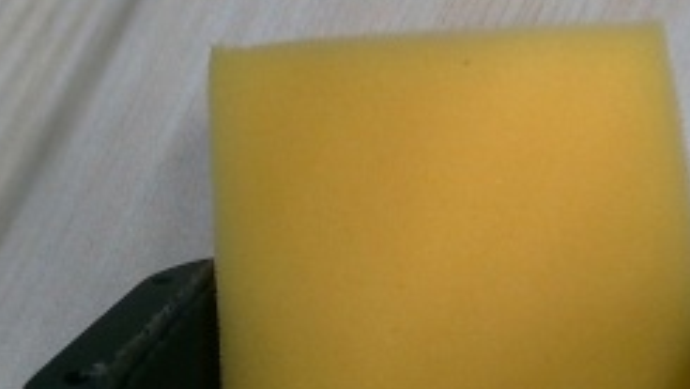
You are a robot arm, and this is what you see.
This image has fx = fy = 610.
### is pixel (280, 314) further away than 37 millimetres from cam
Yes.

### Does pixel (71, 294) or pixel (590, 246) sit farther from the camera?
Pixel (71, 294).

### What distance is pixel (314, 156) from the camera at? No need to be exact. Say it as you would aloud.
Ninety-three millimetres.

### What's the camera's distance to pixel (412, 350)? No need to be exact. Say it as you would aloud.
Seventy-three millimetres.

